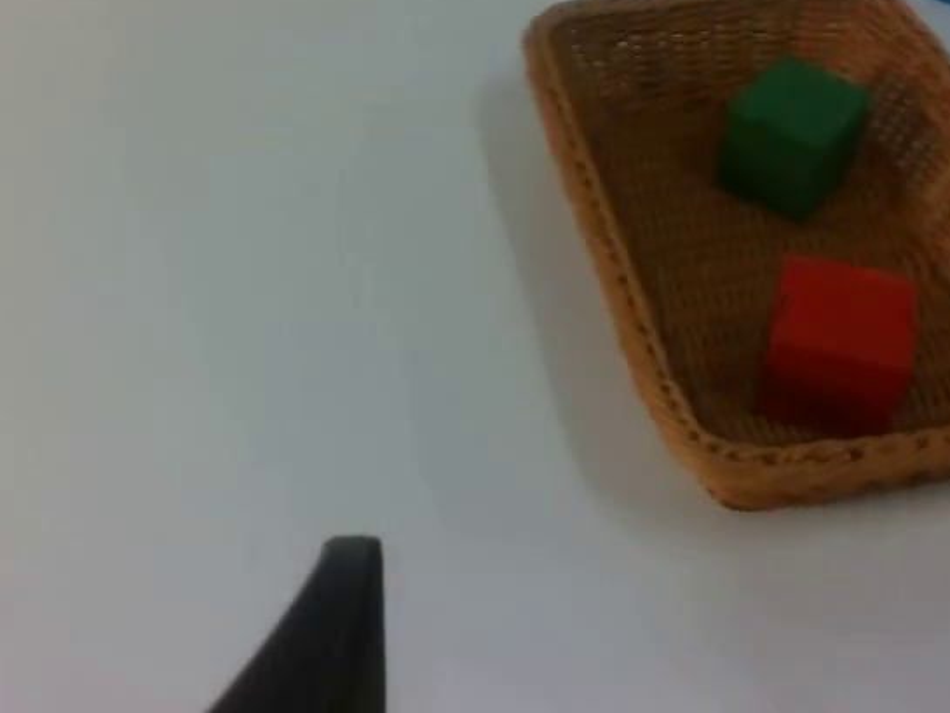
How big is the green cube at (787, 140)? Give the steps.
Actual span ≈ 6.9 cm
Opposite edges: (760, 203), (820, 68)
Span in the image = √((820 − 760)² + (203 − 68)²) = 148 px
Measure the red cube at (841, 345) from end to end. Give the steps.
Actual span ≈ 6.6 cm
Opposite edges: (825, 428), (858, 267)
Span in the image = √((858 − 825)² + (428 − 267)²) = 164 px
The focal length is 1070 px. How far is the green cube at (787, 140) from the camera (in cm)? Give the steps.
Distance from the camera = focal length × actual span ÷ span in the image = 1070 × 6.9 ÷ 148 = 49.9 cm
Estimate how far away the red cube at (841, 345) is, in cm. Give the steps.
Distance from the camera = focal length × actual span ÷ span in the image = 1070 × 6.6 ÷ 164 = 43.1 cm
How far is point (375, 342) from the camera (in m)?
0.499
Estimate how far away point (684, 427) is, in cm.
38.7
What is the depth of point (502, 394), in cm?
47.7
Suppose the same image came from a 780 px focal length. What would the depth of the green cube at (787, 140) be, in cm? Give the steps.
Distance from the camera = focal length × actual span ÷ span in the image = 780 × 6.9 ÷ 148 = 36.4 cm
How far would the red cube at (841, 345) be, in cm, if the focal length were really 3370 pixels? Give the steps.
Distance from the camera = focal length × actual span ÷ span in the image = 3370 × 6.6 ÷ 164 = 135.6 cm
